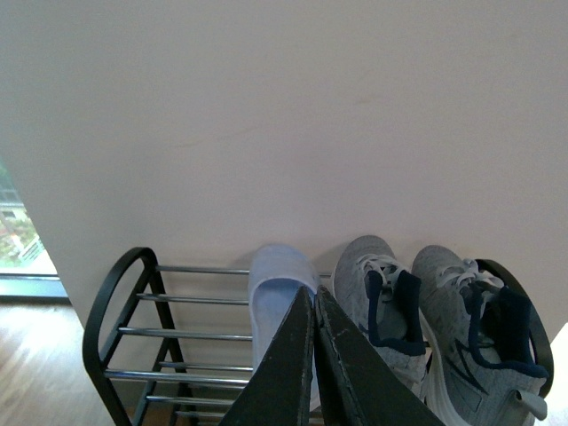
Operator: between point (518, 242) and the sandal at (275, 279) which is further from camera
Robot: point (518, 242)
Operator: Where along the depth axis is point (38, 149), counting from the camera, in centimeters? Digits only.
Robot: 47.3
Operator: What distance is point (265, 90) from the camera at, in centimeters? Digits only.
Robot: 42.3
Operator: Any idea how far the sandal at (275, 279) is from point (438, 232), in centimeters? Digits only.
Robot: 25.8
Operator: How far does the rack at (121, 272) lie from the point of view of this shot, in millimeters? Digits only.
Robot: 439
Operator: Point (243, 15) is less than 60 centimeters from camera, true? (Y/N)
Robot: Y
